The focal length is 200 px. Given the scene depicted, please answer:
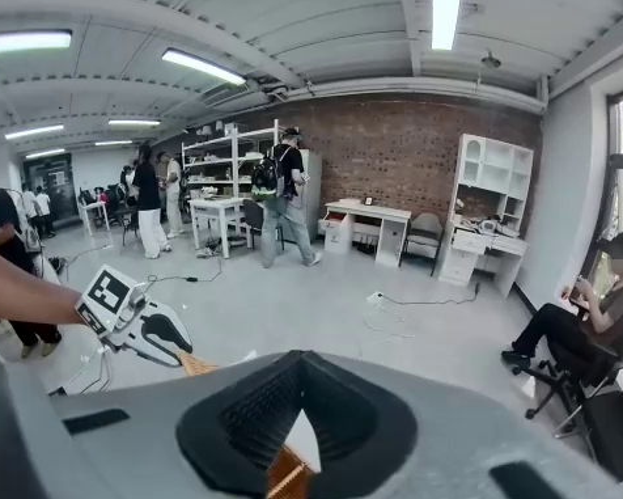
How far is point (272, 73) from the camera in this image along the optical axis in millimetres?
2485

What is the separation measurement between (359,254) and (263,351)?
2.279 m

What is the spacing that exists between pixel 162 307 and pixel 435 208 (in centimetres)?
338.7

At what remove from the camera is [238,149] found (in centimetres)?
413.7

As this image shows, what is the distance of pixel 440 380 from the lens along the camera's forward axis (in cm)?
107.4

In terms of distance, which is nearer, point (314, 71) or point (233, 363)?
point (233, 363)

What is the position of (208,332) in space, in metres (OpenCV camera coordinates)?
(-0.829, 0.669, 1.410)

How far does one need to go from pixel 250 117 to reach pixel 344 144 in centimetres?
232.5

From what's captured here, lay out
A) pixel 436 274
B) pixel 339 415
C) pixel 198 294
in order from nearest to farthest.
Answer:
pixel 339 415 < pixel 198 294 < pixel 436 274

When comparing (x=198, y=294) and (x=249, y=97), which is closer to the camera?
(x=198, y=294)

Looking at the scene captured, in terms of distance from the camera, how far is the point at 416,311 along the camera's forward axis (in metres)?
1.813

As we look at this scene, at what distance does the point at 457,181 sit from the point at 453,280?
1.343m

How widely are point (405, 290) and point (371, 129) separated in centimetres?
251.0

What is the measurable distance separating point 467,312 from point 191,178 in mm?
5897

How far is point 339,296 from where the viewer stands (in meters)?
2.030

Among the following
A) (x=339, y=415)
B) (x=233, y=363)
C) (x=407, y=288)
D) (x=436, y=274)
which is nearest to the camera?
(x=339, y=415)

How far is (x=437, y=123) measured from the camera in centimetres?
239.6

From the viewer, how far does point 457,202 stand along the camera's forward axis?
246.2 centimetres

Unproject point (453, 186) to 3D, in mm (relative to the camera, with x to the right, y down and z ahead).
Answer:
(2103, -934, 2544)

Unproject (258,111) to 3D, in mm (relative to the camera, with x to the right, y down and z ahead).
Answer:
(-1106, -2978, 3709)

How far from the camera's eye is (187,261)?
2.611 m

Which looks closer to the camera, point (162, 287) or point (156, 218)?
point (162, 287)

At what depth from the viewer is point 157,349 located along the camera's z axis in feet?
0.817
